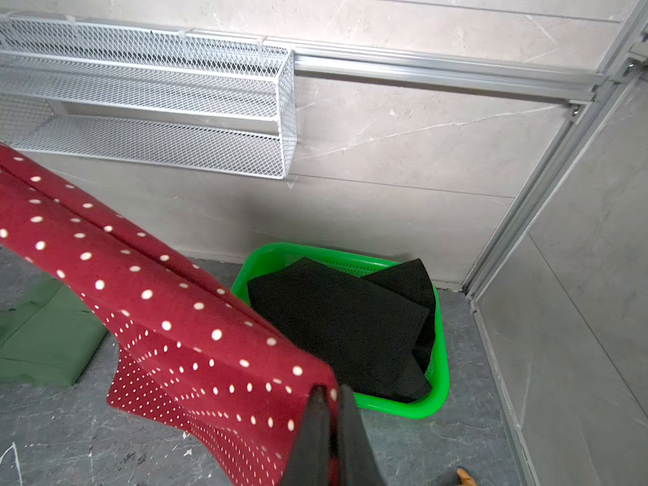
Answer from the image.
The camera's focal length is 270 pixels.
Please give distance of the green basket at (x=437, y=403) from the black skirt at (x=338, y=329). [centimetres] -> The distance is about 17.0 centimeters.
Please give distance of point (x=50, y=469) from point (x=529, y=152). [centimetres] -> The distance is about 84.6 centimeters.
Please give distance of point (x=50, y=418) from point (x=403, y=210). [centimetres] -> The distance is about 67.0 centimeters.
Please give distance of point (x=324, y=298) from point (x=242, y=201). [centimetres] -> The distance is about 26.2 centimeters.
How far from the camera would you say point (x=403, y=210) is in centimetres? -> Point (x=403, y=210) sits about 54.7 centimeters away.
How far away from the viewer does the green basket at (x=437, y=403) sit in centimetres? -> Roughly 37.7 centimeters.
Estimate depth: the black skirt at (x=338, y=329). [centimetres] -> The camera is 43.4 centimeters from the black skirt at (x=338, y=329).
